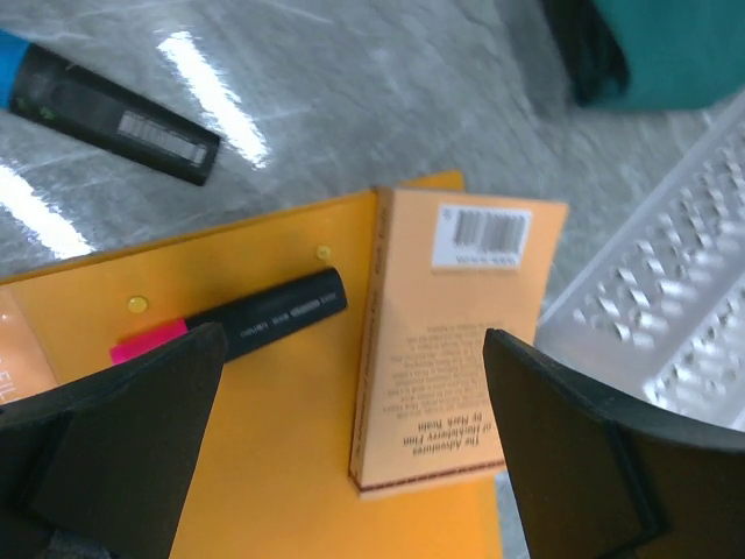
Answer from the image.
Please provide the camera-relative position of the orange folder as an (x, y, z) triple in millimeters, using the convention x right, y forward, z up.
[-55, 256, -120]

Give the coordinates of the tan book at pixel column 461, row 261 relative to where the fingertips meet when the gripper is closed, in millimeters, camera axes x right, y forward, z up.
[53, 89, 29]

